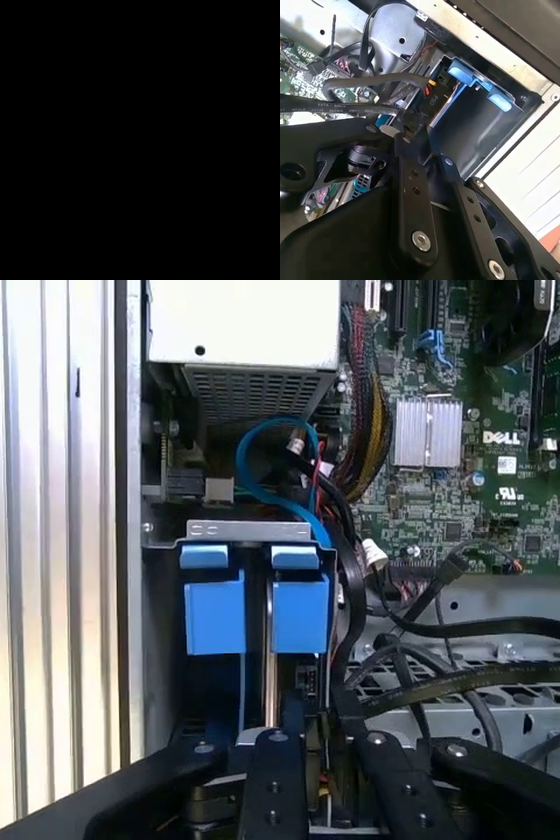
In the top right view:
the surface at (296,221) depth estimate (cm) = 6.4
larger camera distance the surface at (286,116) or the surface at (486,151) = surface at (286,116)
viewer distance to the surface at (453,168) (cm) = 11.7
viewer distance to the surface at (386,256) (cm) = 6.3
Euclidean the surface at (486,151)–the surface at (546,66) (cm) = 7.1
